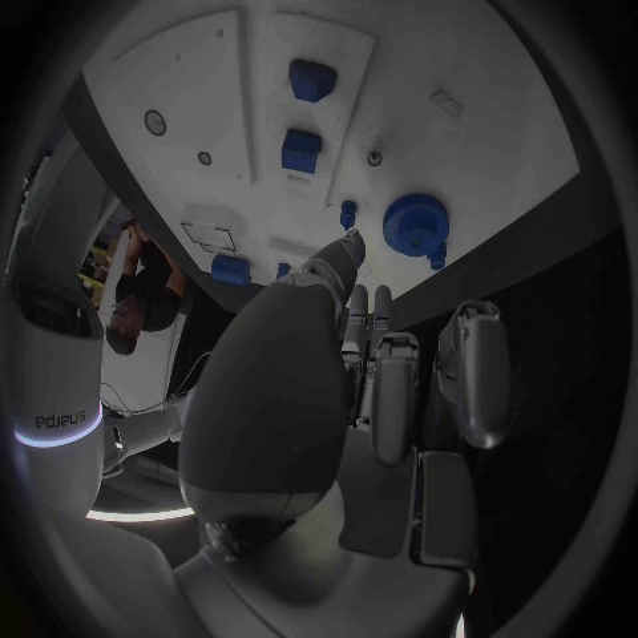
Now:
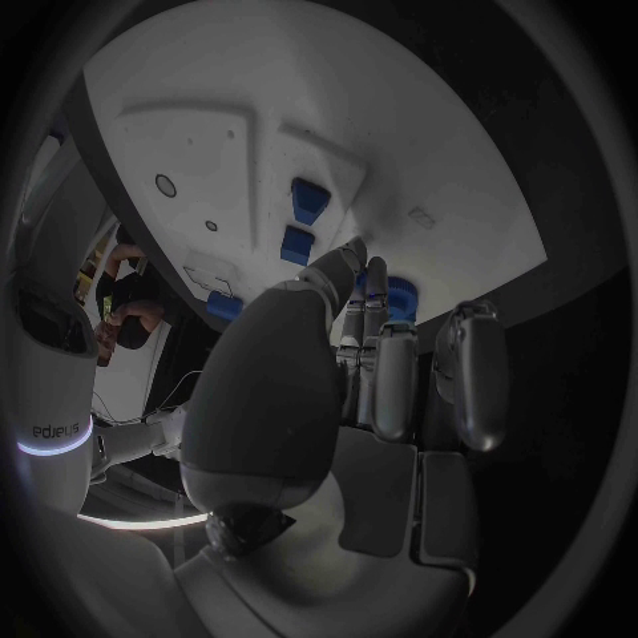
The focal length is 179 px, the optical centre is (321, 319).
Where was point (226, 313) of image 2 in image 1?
[232, 276]
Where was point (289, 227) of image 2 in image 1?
[290, 131]
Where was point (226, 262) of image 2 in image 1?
[226, 209]
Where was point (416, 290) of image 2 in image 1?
[445, 209]
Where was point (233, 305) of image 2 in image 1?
[238, 266]
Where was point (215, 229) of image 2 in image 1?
[210, 161]
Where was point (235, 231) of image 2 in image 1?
[231, 157]
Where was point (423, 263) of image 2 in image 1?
[452, 169]
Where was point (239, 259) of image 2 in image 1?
[239, 201]
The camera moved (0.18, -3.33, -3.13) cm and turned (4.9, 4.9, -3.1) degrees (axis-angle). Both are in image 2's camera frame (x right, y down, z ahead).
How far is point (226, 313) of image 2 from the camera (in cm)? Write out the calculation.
Same point in image 1: (232, 276)
Lens distortion: too large to triangulate
Depth: about 28.1 cm
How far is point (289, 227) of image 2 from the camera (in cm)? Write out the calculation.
Same point in image 1: (290, 131)
Lens distortion: too large to triangulate
Depth: about 12.7 cm
